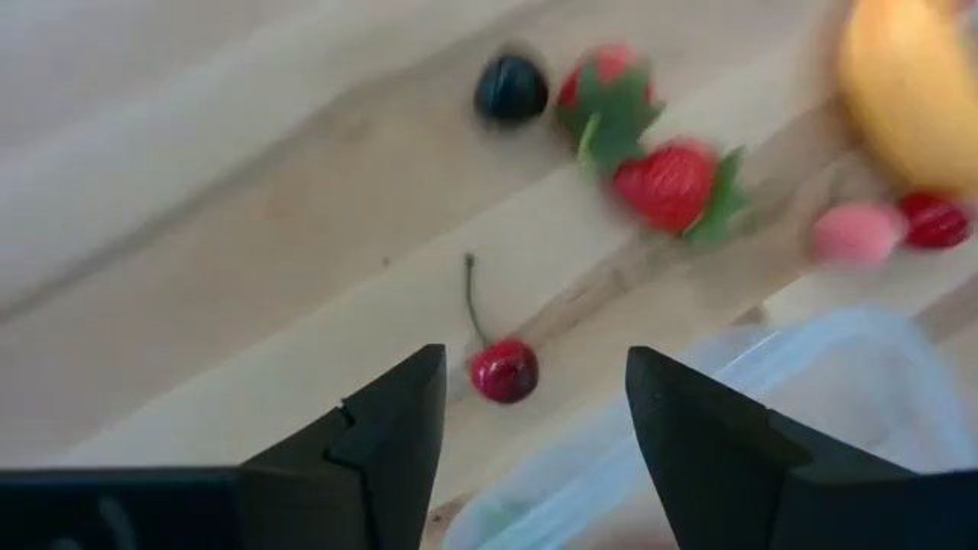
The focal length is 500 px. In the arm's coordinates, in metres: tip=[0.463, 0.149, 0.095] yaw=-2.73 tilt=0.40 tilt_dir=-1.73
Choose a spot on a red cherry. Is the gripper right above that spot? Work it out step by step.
Red cherry: pixel (505, 368)
Going straight down, the gripper lands at: (468, 325)
Gap right in the picture ≈ 0.012 m
Gap up in the picture ≈ -0.015 m
Picture right, in the arm's axes = (cos(yaw), sin(yaw)) = (cos(-2.73), sin(-2.73)) = (-0.916, -0.400)
Picture up, in the arm's axes = (-sin(yaw), cos(yaw)) = (0.400, -0.916)
Move = gap right × picture right + gap up × picture up = 0.012 × (-0.916, -0.400) + (-0.015) × (0.400, -0.916) = (-0.017, 0.009) m
Goal = tip + move = (0.463, 0.149) + (-0.017, 0.009) = (0.446, 0.158) m
Length of the move = √((-0.017)² + 0.009²) = 0.019 m
Lined up (within 0.02 m)? 0.019 < 0.02, so yes
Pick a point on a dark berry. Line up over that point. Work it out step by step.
Dark berry: pixel (509, 89)
Going straight down, the gripper lands at: (468, 325)
Gap right in the picture ≈ 0.010 m
Gap up in the picture ≈ 0.085 m
Picture right, in the arm's axes = (cos(yaw), sin(yaw)) = (cos(-2.73), sin(-2.73)) = (-0.916, -0.400)
Picture up, in the arm's axes = (-sin(yaw), cos(yaw)) = (0.400, -0.916)
Move = gap right × picture right + gap up × picture up = 0.010 × (-0.916, -0.400) + 0.085 × (0.400, -0.916) = (0.025, -0.082) m
Goal = tip + move = (0.463, 0.149) + (0.025, -0.082) = (0.488, 0.067) m
Length of the move = √(0.025² + (-0.082)²) = 0.086 m
Lined up already (within 0.02 m)? 0.086 ≥ 0.02, so no
